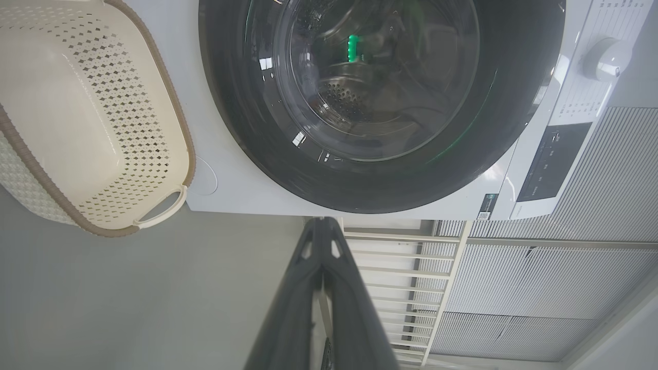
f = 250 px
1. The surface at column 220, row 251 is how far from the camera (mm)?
754
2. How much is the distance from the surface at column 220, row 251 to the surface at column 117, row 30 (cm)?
60.2
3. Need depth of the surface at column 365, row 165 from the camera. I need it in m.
0.428
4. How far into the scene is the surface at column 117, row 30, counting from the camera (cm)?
32.6
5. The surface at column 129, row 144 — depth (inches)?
16.9
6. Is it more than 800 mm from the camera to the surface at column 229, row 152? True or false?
False.
